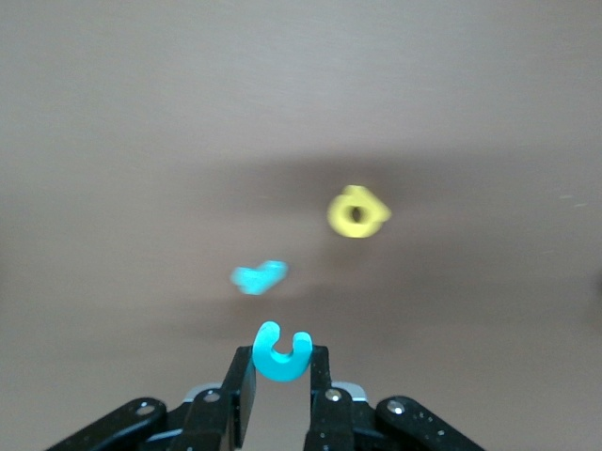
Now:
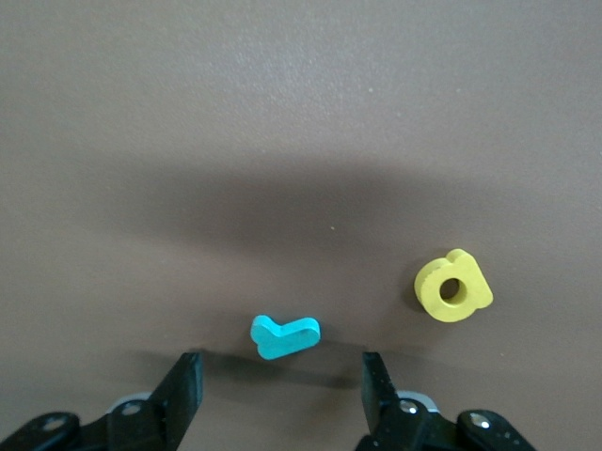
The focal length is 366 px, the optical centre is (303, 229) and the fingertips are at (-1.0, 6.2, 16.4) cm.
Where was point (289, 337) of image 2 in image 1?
[266, 275]
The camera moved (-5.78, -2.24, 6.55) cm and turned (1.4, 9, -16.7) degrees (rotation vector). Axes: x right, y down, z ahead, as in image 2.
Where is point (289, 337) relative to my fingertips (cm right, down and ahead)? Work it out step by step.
Same point in image 1: (266, 275)
Lens distortion: small
Corrected for the turn = (266, 275) rotated by (-1.4, -9, 16.7) degrees = (194, 264)
Shift in x = 194 - 289 = -95 px
Pixels from centre = 194 - 303 = -109 px
Depth = (focal length * move right - pixels from centre * move ahead) / shift = (366 * (-5.78) - (-109) * 6.55) / (-95) = (-2115.48 - (-713.95)) / (-95) = -1401.53 / (-95) = 14.8 cm
Right of the camera = (x - centre x) * depth / focal length = (289 - 303) * 14.8 / 366 = -0.6 cm
Down from the camera = (y - centre y) * depth / focal length = (337 - 229) * 14.8 / 366 = 4.4 cm
From the fingertips = (right, down, depth) - fingertips = (-0.6, 4.4, 14.8) - (-1.0, 6.2, 16.4) = (0.4, -1.8, -1.6) cm
If I closed now, would that point be between the fingertips? no
